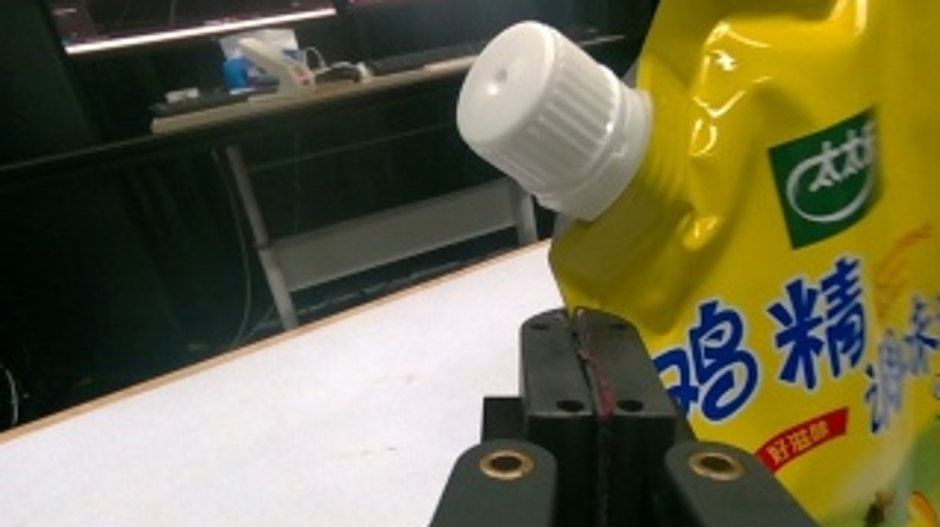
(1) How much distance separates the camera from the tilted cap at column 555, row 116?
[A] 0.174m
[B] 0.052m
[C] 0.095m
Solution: C
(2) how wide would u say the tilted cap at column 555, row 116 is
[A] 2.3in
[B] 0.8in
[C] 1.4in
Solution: B
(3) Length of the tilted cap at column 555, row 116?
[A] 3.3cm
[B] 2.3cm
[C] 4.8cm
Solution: A
